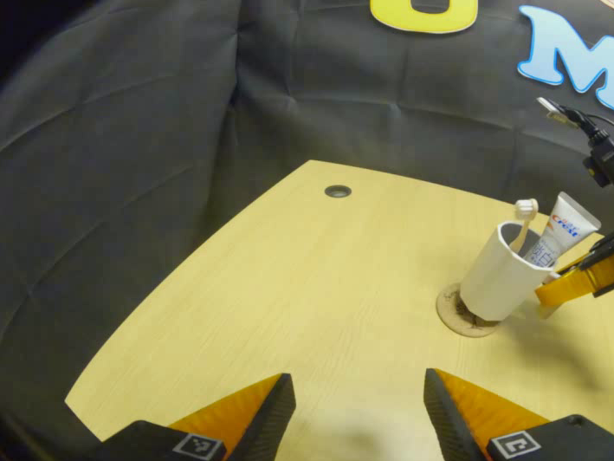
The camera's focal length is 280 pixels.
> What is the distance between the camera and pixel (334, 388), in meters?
0.258 meters
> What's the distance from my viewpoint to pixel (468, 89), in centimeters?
54.0 centimeters
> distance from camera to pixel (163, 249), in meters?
0.869 meters
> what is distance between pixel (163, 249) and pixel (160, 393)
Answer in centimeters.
70.6 centimeters
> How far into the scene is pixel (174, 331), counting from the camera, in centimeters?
33.9 centimeters
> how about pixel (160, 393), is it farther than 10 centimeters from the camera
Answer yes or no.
Yes
